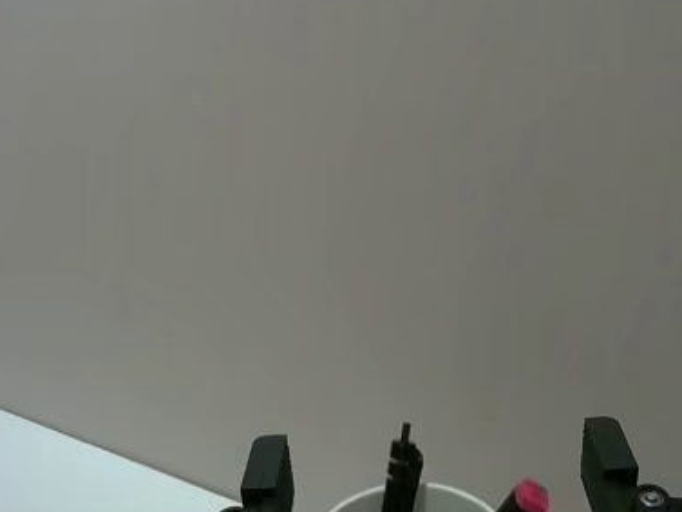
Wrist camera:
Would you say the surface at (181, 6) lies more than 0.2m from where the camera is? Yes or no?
Yes
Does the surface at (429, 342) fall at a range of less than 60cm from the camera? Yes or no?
Yes
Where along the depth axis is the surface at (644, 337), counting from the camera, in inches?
Maybe 12.0in.
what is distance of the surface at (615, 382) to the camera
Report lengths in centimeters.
Around 31.9cm.
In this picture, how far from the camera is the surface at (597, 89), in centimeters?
Roughly 28.2cm from the viewpoint.
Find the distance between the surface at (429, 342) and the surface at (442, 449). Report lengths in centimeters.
Looks like 6.4cm.
